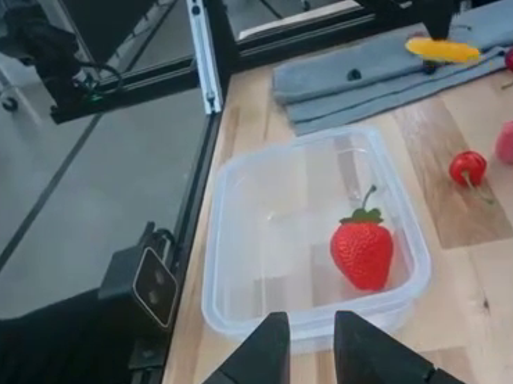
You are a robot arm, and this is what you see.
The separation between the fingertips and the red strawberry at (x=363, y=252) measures 6.5 inches.
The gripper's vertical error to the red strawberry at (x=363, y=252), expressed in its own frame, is 1.5 inches down.
